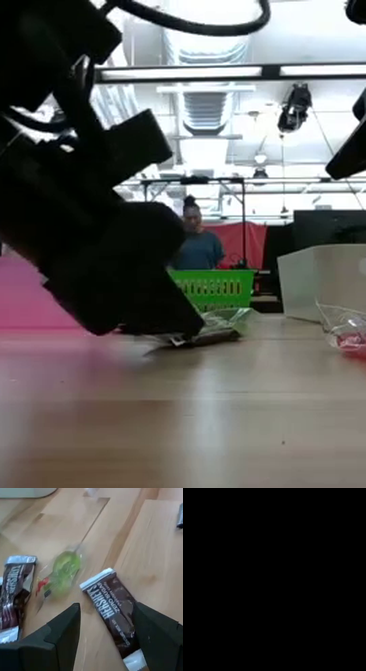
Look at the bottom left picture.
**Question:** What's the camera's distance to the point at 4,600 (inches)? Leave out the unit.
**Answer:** 5.2

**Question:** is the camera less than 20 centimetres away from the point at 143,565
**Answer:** Yes

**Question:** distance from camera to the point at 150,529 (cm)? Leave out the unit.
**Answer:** 16.4

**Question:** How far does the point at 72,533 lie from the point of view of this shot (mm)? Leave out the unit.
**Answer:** 184

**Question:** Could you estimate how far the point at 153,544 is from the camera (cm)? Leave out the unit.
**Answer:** 15.2

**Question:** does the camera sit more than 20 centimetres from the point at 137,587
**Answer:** No

